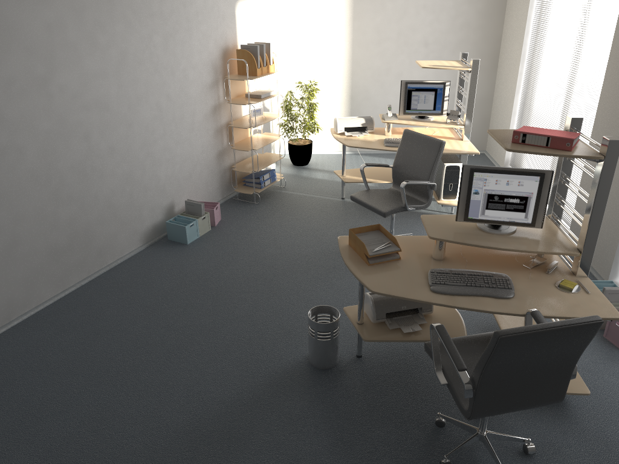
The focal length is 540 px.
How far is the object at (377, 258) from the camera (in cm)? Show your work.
Edges: (349, 241), (400, 258)
Physical span ≈ 35.2 cm
Apparent span = √((400 − 349)² + (258 − 241)²) = 54 px
Distance = focal length × physical span ÷ apparent span = 540 × 35.2 ÷ 54 = 352.0 cm
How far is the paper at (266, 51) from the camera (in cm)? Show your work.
Edges: (258, 42), (272, 64)
Physical span ≈ 28.9 cm
Apparent span = √((272 − 258)² + (64 − 42)²) = 26 px
Distance = focal length × physical span ÷ apparent span = 540 × 28.9 ÷ 26 = 600.2 cm
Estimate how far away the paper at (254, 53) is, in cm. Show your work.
Edges: (241, 45), (260, 68)
Physical span ≈ 31.6 cm
Apparent span = √((260 − 241)² + (68 − 45)²) = 30 px
Distance = focal length × physical span ÷ apparent span = 540 × 31.6 ÷ 30 = 568.8 cm
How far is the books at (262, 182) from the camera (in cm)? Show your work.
Edges: (244, 184), (276, 177)
Physical span ≈ 38.9 cm
Apparent span = √((276 − 244)² + (184 − 177)²) = 33 px
Distance = focal length × physical span ÷ apparent span = 540 × 38.9 ÷ 33 = 636.5 cm
